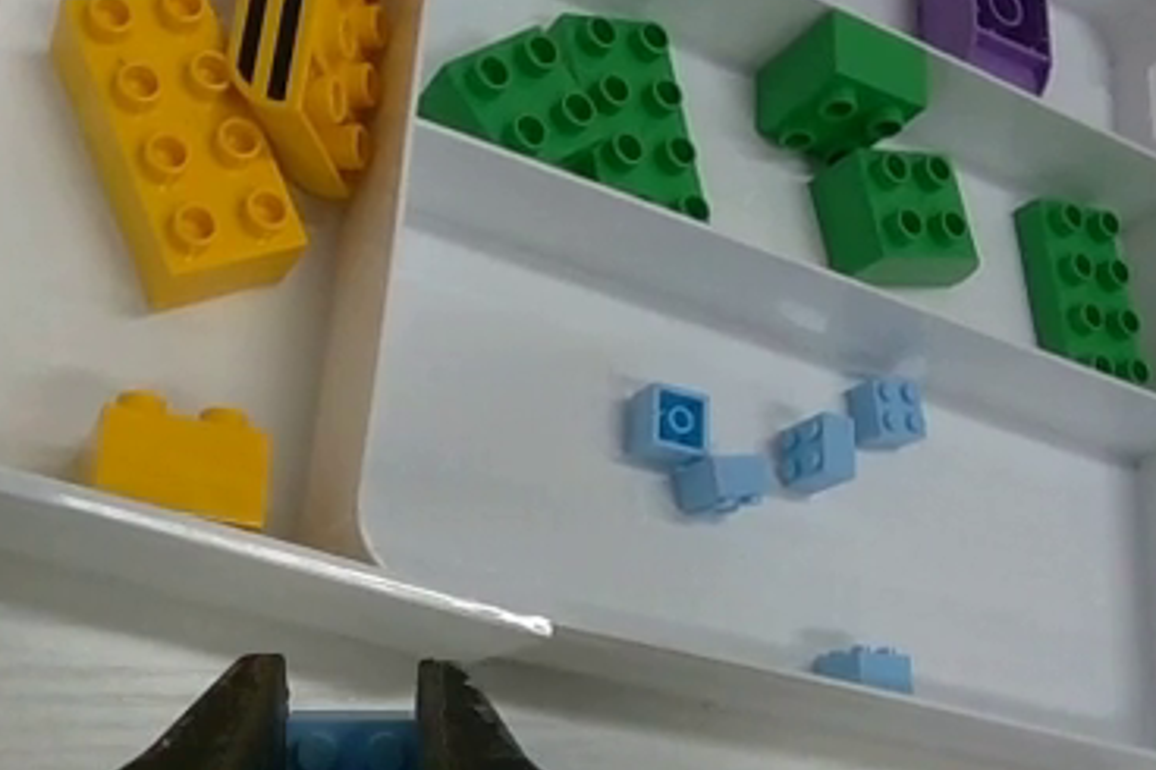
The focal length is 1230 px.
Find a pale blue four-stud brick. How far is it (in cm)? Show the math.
Location: (667, 432)
Endpoints: (626, 425), (708, 425)
Size in pixels = 708 − 626 = 82 px
True size ≈ 2.1 cm
Depth = focal length × true size / size in pixels = 1230 × 2.1 / 82 = 31.5 cm
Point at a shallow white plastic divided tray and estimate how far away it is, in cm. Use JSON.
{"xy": [1057, 551], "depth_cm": 35.2}
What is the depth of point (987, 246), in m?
0.370
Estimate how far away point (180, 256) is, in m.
0.246
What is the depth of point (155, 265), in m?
0.251
